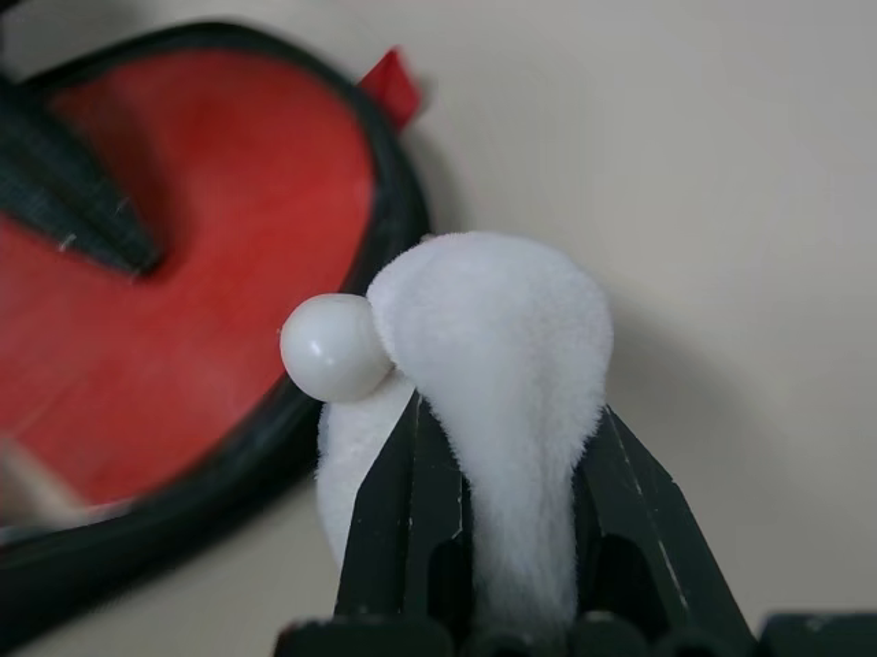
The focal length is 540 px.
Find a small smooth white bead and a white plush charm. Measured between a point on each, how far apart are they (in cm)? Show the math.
Small smooth white bead: at (335, 349), depth ~ 9.1 cm
White plush charm: at (480, 368), depth ~ 6.8 cm
Difference across the image ~ 2.2 cm
Depth difference = 9.1 - 6.8 = 2.3 cm
Distance = sqrt(difference across the image**2 + depth difference**2) = sqrt(2.2**2 + 2.3**2) = 3.2 cm
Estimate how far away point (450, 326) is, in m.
0.072
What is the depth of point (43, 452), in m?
0.140
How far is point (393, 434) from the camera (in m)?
0.074
